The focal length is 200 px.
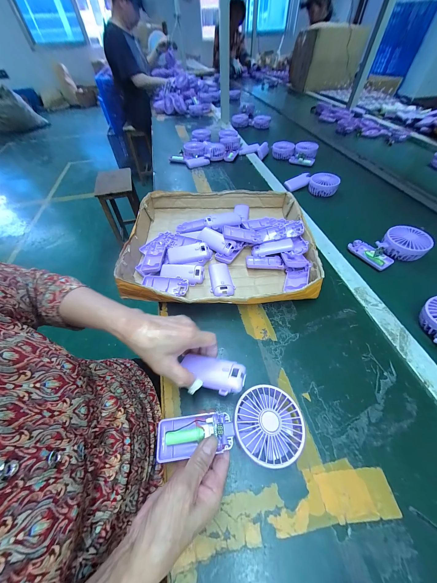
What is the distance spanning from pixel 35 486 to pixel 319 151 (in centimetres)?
119.1

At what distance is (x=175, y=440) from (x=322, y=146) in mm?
1169

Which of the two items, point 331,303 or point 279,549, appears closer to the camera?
point 279,549

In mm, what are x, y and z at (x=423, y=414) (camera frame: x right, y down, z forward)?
(297, 178, 292)

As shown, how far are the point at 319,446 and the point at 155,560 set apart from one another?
0.21 m

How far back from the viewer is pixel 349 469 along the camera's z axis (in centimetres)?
25.7

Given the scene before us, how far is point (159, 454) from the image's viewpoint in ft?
0.80

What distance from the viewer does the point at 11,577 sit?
0.454ft

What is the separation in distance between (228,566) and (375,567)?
0.15 m

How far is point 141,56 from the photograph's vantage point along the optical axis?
5.931 feet

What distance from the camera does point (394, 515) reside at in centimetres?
23.3

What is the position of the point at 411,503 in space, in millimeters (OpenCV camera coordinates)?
(229, 251, 239)

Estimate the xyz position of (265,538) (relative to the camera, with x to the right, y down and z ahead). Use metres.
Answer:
(0.052, 0.273, 0.223)

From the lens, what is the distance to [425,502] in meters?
0.24

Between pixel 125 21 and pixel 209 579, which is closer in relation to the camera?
pixel 209 579

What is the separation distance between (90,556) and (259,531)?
0.19 meters

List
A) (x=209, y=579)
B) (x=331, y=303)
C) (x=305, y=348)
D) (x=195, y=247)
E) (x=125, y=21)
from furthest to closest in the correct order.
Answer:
(x=125, y=21)
(x=195, y=247)
(x=331, y=303)
(x=305, y=348)
(x=209, y=579)

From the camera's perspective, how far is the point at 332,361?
1.112ft

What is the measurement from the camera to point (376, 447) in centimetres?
27.0

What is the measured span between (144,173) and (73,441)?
2833 millimetres

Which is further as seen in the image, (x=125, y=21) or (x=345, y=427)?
(x=125, y=21)

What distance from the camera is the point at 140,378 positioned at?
44.5 cm

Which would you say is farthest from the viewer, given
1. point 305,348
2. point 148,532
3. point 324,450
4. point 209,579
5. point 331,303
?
point 331,303
